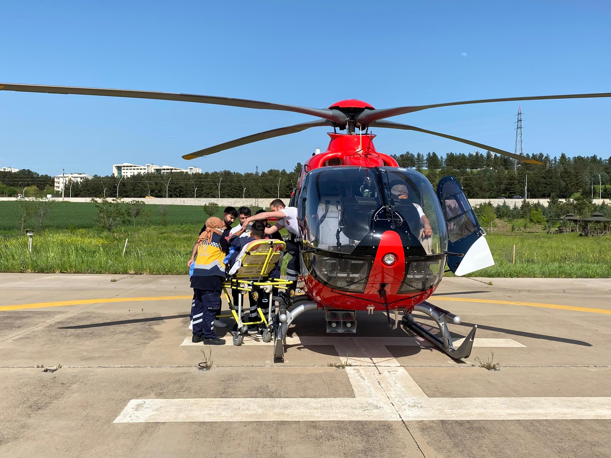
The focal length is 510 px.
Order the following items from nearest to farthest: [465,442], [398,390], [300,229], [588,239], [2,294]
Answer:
[465,442] → [398,390] → [300,229] → [2,294] → [588,239]

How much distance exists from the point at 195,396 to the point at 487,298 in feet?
27.1

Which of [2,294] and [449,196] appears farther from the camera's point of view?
[2,294]

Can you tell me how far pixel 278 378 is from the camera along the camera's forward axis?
5405mm

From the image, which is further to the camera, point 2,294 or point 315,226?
point 2,294

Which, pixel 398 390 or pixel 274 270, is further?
pixel 274 270

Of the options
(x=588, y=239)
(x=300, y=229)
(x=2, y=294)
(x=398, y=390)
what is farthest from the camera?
(x=588, y=239)

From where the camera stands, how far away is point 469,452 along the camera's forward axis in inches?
144

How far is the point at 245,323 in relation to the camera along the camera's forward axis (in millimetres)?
7123

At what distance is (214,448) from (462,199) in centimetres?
462

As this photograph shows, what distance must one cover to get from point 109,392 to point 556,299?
995cm

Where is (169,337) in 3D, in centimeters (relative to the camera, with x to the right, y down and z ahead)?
(-190, 153, 727)

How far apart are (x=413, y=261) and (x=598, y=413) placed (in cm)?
217

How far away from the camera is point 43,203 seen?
95.8 feet

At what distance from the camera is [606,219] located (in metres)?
53.5

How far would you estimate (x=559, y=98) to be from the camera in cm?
597

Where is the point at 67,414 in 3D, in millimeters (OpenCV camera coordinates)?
(-1995, 1559, 4396)

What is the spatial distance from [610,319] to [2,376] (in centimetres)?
934

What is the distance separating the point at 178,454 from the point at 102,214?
28.4 metres

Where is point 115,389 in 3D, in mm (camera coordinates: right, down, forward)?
(-1819, 1546, 5002)

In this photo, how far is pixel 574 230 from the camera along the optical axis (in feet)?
192

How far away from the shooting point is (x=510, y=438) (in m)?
3.89

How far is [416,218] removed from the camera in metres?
5.66
